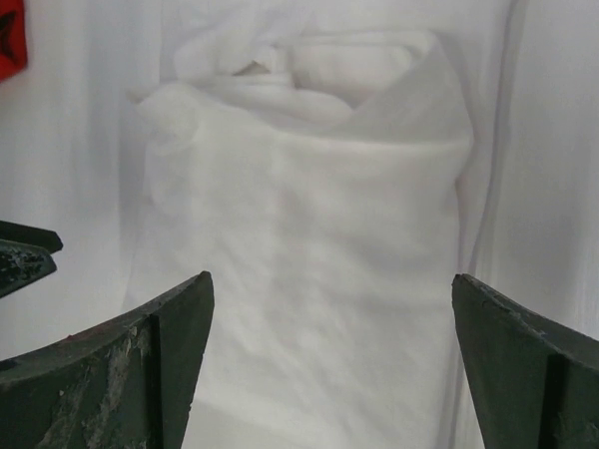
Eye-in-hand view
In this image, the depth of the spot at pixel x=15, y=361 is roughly 8.4 cm.
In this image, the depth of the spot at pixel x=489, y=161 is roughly 18.4 cm.
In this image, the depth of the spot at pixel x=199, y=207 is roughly 29.0 cm.
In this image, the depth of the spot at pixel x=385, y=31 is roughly 21.1 cm.
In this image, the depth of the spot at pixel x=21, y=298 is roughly 43.3 cm.
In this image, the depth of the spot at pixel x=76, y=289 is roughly 37.8 cm.
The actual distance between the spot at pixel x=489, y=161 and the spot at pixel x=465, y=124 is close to 2.0 cm.
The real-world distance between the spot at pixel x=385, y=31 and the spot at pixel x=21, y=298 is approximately 41.2 cm.
